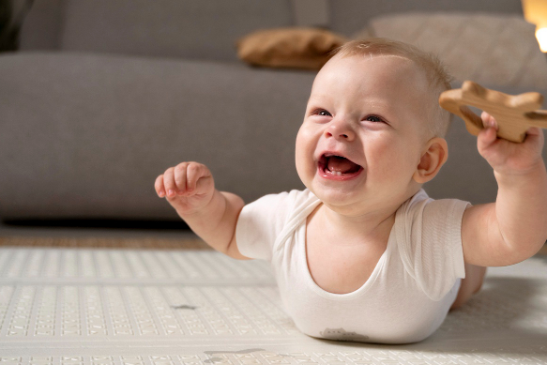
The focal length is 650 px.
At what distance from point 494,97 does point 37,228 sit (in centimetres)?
135

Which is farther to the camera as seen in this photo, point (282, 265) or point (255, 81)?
point (255, 81)

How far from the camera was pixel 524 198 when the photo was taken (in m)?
0.56

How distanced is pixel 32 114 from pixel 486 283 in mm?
1098

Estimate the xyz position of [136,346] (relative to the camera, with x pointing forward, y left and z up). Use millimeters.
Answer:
(639, 128, -155)

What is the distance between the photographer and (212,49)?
221 cm

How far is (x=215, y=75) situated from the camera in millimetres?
1615

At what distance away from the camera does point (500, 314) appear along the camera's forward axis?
0.81 m

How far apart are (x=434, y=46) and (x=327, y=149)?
1.43 meters

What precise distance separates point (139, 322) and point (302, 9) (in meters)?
2.47

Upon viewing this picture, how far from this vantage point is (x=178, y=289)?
0.91m

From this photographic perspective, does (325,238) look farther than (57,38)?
No

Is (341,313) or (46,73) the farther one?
(46,73)

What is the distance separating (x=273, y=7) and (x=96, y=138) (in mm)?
994

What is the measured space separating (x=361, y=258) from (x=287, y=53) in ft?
3.61

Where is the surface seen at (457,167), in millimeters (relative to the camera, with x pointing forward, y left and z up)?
(1633, -470, 38)

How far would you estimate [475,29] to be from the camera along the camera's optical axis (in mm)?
1971

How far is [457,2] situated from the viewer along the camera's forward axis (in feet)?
7.80

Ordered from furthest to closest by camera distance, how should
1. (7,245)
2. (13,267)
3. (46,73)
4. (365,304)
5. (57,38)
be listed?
(57,38) > (46,73) > (7,245) > (13,267) > (365,304)

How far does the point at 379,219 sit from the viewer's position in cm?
68

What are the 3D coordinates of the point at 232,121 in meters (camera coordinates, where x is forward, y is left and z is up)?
(1.60, 0.10, 0.15)

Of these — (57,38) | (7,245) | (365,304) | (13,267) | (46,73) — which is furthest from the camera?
(57,38)

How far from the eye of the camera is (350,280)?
68 cm
